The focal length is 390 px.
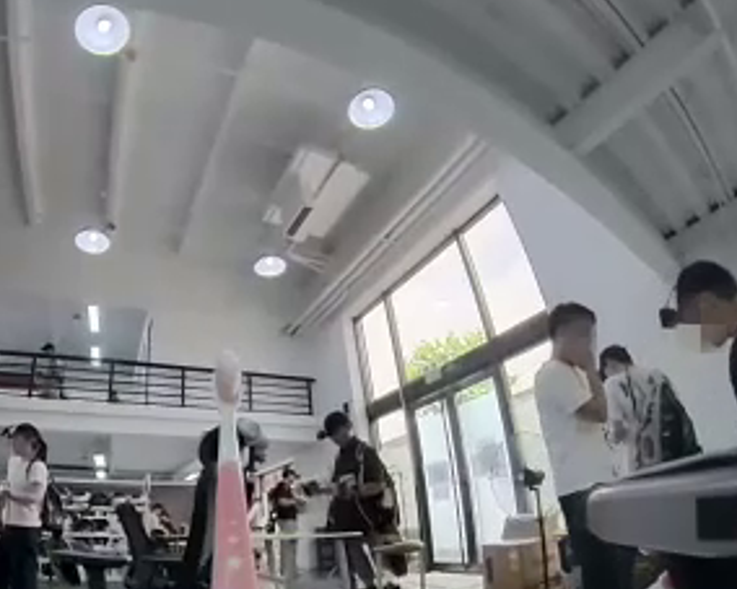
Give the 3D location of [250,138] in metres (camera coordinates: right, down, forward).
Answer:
(-1.620, -2.389, 5.781)

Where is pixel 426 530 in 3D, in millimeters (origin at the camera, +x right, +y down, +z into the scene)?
(1011, 3236, 5035)

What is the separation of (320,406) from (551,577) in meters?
5.091

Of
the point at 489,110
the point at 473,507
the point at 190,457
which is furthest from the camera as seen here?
the point at 190,457

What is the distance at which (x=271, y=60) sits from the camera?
193.14 inches

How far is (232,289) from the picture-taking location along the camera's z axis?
769.2 cm

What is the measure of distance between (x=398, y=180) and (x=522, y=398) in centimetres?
360.7

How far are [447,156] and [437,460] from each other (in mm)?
4134

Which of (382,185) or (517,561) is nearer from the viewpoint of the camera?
(517,561)

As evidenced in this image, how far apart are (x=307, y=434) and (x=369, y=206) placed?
416.8 cm

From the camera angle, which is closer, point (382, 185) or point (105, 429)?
point (105, 429)

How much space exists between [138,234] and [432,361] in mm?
5523

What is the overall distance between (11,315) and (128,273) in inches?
91.89

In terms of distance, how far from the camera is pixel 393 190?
20.914ft

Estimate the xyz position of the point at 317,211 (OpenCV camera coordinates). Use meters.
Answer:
(-0.732, -1.277, 6.167)

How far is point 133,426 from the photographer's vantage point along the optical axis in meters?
5.189

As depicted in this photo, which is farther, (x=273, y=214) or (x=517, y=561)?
(x=273, y=214)

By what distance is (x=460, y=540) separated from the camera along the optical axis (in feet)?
15.005

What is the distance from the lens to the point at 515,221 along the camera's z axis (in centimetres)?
501.3

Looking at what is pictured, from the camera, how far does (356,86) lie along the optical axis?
5.506 m

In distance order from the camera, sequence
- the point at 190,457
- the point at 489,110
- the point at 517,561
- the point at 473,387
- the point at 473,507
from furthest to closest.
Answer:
1. the point at 190,457
2. the point at 473,387
3. the point at 473,507
4. the point at 517,561
5. the point at 489,110

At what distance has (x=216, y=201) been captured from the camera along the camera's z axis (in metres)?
6.505

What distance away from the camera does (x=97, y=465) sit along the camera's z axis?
5.298 m
